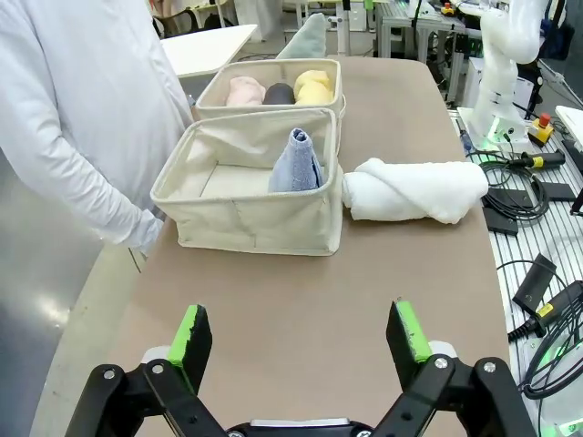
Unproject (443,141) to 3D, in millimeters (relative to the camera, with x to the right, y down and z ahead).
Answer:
(344, -181, 675)

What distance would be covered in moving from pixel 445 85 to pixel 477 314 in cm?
267.4

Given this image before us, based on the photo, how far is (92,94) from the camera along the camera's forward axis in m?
0.51

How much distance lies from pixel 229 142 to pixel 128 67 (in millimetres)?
274

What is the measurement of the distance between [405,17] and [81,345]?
9.384 ft

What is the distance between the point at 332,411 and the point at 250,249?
28.2 cm

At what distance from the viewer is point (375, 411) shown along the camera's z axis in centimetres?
35.9

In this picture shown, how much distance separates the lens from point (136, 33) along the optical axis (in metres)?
0.57

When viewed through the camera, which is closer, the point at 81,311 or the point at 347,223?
the point at 347,223

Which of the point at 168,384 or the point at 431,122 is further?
the point at 431,122

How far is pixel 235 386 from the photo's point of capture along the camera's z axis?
0.40m

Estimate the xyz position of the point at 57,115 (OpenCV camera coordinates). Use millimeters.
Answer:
(-413, -190, 464)

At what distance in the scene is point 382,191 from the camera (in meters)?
0.50

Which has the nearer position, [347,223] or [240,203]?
[240,203]

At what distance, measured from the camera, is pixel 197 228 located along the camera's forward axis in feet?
1.70

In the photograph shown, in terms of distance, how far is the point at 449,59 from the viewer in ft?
7.97

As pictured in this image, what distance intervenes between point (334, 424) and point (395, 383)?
0.36 m

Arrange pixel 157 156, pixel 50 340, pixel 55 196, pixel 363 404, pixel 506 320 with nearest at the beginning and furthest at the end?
1. pixel 363 404
2. pixel 55 196
3. pixel 506 320
4. pixel 157 156
5. pixel 50 340

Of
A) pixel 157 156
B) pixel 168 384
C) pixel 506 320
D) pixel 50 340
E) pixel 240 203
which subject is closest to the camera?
pixel 168 384

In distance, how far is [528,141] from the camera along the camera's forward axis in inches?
33.19

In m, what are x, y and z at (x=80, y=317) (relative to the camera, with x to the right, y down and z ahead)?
(-1.117, 0.509, 1.466)

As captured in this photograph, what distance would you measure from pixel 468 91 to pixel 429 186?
212.8 cm

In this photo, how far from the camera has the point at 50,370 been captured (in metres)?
1.26
